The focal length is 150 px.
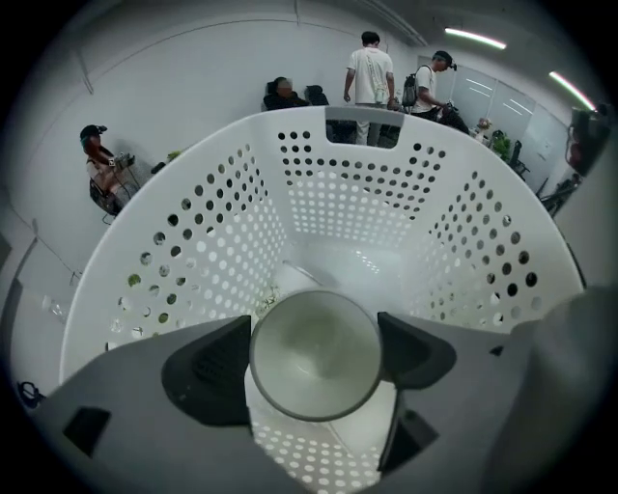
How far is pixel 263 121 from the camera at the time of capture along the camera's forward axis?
12.9 cm

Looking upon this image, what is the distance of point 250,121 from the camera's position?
0.123 metres

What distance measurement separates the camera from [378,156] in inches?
5.59

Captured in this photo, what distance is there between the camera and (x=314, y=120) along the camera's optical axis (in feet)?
0.410

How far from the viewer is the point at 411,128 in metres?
0.109

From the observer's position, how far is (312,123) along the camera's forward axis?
0.421 ft

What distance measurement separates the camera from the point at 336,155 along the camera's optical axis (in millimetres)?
151

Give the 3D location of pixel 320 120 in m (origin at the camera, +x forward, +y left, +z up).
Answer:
(0.124, -0.008, 0.132)

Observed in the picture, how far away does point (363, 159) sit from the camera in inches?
5.83

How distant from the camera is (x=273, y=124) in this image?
13.3 centimetres
